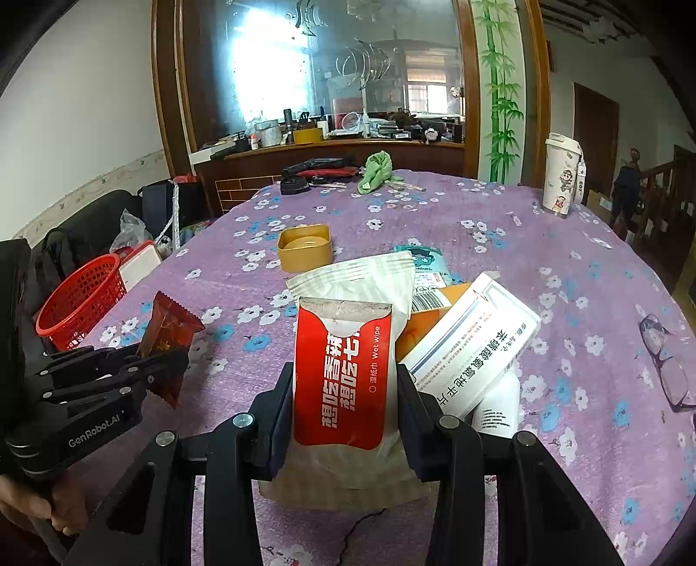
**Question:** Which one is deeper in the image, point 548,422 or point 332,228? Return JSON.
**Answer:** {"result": "point 332,228"}

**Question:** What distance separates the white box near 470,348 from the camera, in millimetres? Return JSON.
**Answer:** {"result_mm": 140}

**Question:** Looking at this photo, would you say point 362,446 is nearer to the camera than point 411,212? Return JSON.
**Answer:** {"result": true}

